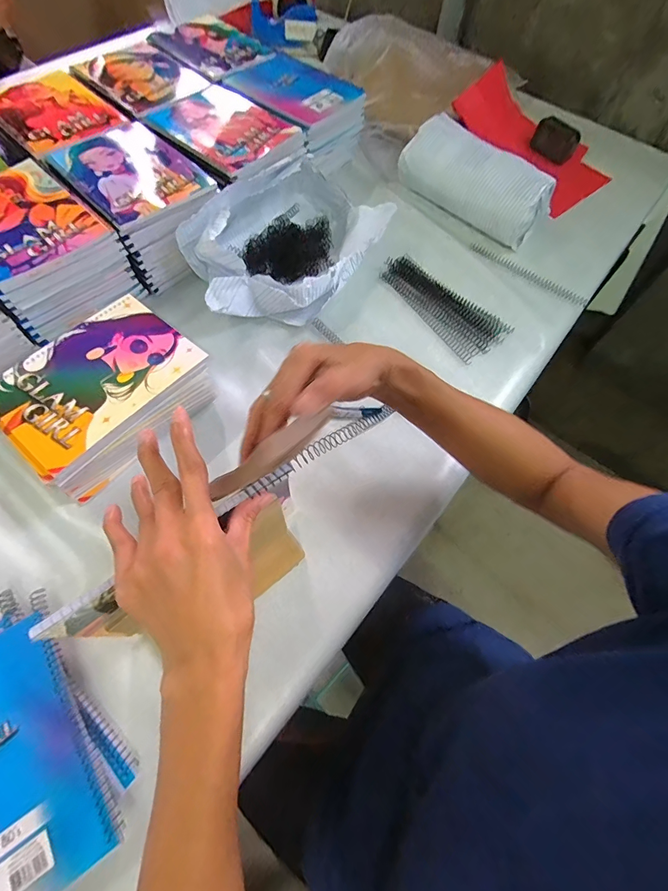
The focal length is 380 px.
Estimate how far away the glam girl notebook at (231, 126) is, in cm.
58.3
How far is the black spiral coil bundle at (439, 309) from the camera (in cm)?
58.0
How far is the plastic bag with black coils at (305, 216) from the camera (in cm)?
55.7
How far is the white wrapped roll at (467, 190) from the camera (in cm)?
64.1
